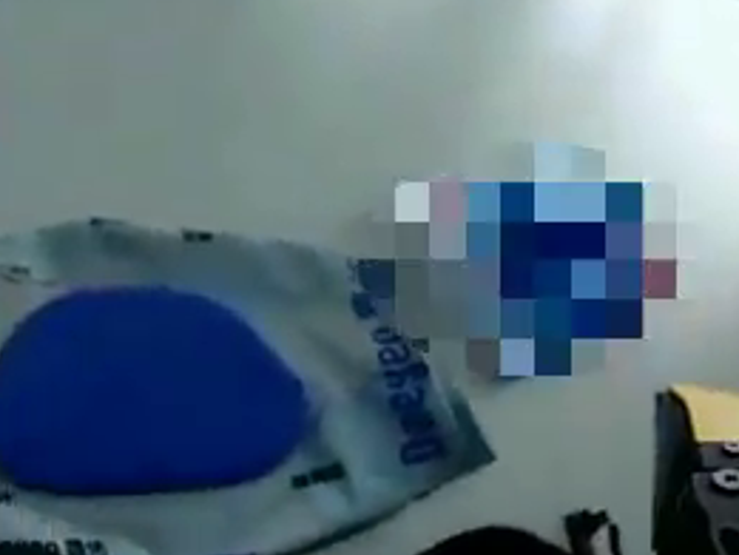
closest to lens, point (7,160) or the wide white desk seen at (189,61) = point (7,160)
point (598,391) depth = 26.0cm
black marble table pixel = no black marble table visible
